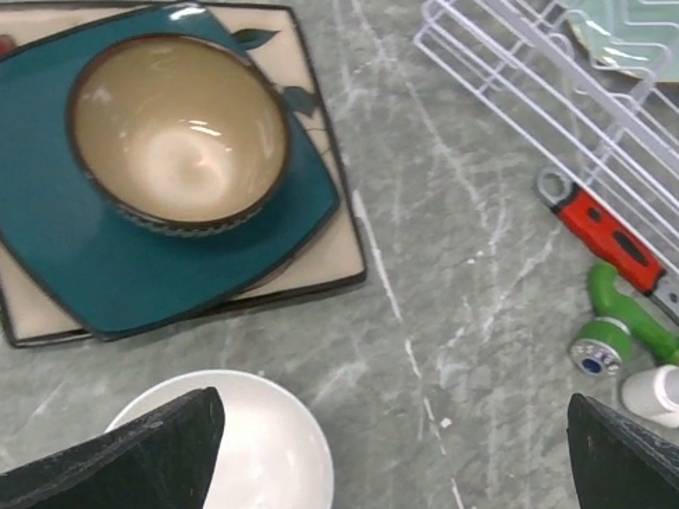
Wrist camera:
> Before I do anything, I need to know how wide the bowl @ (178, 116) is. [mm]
111 mm
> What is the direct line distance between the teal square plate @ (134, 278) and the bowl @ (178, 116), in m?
0.098 m
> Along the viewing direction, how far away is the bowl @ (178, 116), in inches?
13.7 in
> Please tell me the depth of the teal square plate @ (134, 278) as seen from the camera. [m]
0.337 m
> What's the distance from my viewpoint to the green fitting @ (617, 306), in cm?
46.2 cm
